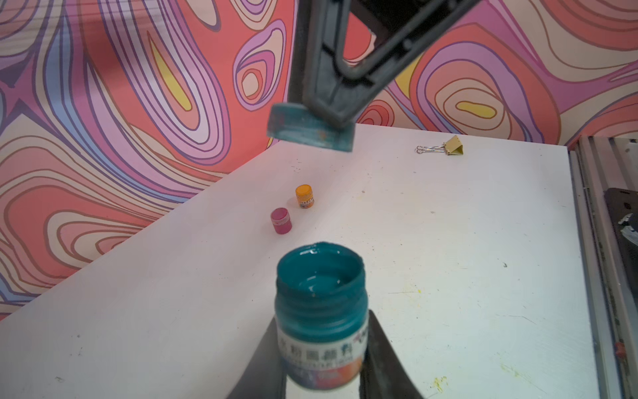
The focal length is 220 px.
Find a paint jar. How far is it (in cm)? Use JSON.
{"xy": [329, 270], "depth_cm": 8.9}
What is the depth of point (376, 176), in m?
0.503
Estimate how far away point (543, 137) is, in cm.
54.0
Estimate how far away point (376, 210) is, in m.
0.421
